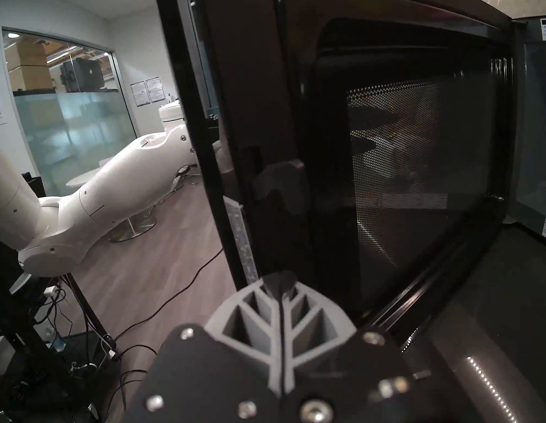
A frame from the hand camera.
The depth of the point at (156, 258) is 91 inches.
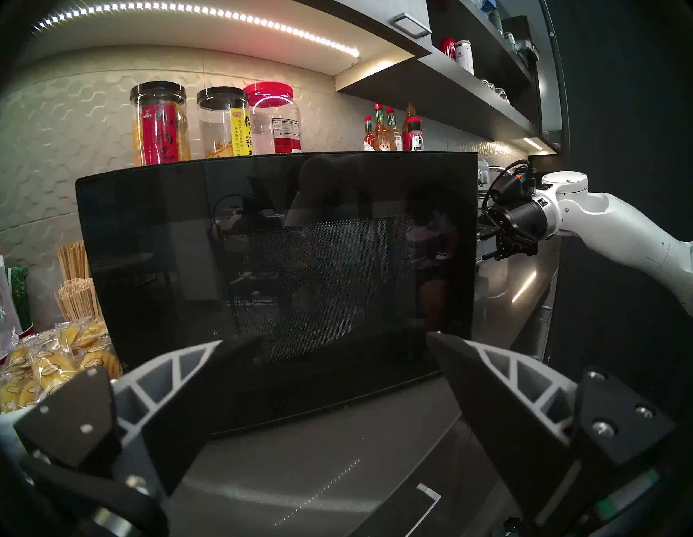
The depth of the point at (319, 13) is 18 inches.
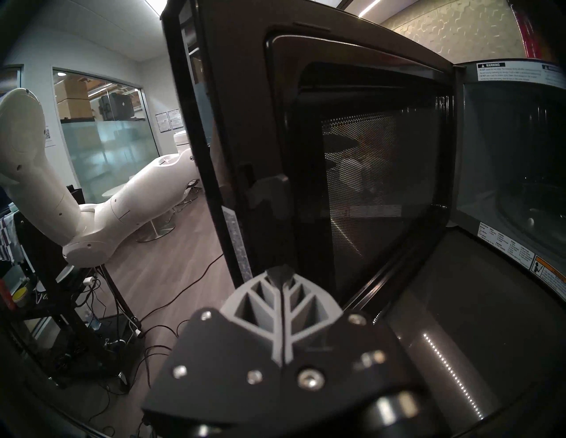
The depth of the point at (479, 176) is 14 inches.
